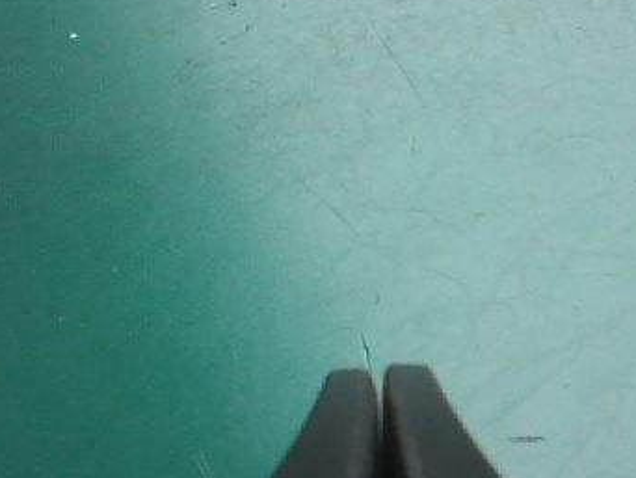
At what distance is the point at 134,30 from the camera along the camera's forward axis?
309 mm

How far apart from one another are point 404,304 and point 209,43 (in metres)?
0.11

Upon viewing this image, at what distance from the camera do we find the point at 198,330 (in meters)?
0.27

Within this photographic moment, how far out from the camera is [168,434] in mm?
254

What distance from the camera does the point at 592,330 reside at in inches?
9.84

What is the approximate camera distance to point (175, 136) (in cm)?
29.1

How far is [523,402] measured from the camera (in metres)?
0.24

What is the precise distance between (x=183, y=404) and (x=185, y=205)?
6.1cm

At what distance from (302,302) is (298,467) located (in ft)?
0.56

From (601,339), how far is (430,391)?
0.506ft

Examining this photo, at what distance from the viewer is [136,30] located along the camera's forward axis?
1.014 ft

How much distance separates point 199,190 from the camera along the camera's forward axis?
28.2 cm

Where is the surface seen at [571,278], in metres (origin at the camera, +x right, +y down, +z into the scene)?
(0.072, 0.011, 0.257)

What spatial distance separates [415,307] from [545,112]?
0.07m

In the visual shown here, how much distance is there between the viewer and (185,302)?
0.881 ft

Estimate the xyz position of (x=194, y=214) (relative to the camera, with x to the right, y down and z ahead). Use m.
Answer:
(-0.037, -0.007, 0.279)

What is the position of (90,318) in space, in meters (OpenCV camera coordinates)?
(-0.065, 0.023, 0.270)
